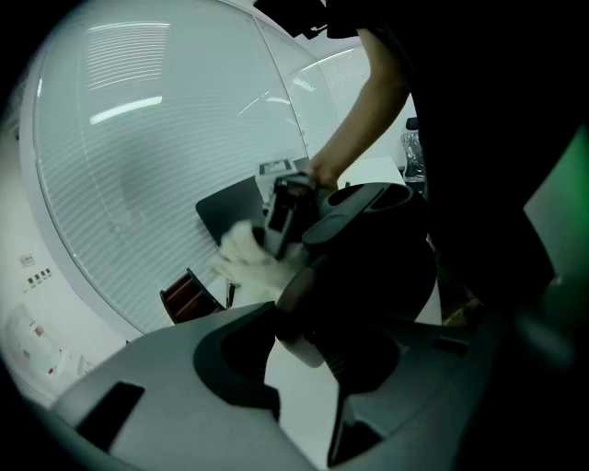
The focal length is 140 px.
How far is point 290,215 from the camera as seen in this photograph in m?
0.168

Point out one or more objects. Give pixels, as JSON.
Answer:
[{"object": "dark kettle", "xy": [377, 275]}]

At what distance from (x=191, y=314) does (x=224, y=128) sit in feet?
2.052

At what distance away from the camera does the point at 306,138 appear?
865 millimetres

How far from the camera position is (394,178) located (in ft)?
2.473

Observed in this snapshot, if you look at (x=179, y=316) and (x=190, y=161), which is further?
(x=190, y=161)

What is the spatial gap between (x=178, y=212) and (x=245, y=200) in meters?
0.235

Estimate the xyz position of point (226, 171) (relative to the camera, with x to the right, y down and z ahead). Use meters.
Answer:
(-0.257, -0.245, 0.473)

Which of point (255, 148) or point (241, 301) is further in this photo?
point (255, 148)

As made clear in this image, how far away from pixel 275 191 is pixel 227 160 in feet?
1.420

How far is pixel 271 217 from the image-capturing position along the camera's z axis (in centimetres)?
16.7

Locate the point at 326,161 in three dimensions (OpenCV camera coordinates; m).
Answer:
(0.054, -0.126, 0.216)

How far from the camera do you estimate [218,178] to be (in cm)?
45.0

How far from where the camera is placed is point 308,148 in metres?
0.897

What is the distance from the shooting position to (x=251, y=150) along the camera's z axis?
545mm

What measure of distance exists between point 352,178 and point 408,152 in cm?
100.1

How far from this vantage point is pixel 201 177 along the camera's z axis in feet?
1.313
